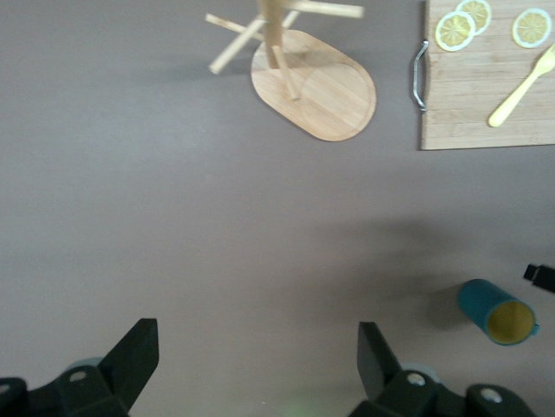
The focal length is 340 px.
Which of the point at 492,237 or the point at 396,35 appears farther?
the point at 492,237

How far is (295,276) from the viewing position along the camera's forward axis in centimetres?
63.1

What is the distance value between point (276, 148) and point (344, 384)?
48.1 cm

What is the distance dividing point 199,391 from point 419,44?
2.489 feet

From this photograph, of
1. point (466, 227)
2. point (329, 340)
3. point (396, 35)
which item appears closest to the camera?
point (396, 35)

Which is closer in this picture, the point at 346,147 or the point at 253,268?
the point at 346,147

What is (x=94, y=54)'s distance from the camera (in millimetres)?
565

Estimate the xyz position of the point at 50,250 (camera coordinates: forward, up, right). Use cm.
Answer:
(62.5, -7.8, -42.0)

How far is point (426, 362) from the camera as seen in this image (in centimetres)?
66.1

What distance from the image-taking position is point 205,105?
578 mm

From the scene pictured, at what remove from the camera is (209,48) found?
1.846 ft

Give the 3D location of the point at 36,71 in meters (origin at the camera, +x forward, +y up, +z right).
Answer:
(0.570, 0.229, -0.404)

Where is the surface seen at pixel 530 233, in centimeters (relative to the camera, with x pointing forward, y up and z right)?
(61.5, -4.5, 46.5)

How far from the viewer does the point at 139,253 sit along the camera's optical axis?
2.049 ft

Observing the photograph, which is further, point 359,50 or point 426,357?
point 426,357

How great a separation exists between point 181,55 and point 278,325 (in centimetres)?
51.0

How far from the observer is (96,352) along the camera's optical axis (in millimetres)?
661

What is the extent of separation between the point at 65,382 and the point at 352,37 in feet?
1.95

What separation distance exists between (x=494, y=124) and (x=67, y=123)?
0.72 meters

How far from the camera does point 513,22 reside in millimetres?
541

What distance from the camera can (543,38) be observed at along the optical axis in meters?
0.55

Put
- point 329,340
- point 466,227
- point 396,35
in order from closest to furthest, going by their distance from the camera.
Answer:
1. point 396,35
2. point 466,227
3. point 329,340

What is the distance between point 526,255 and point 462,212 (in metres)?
0.15
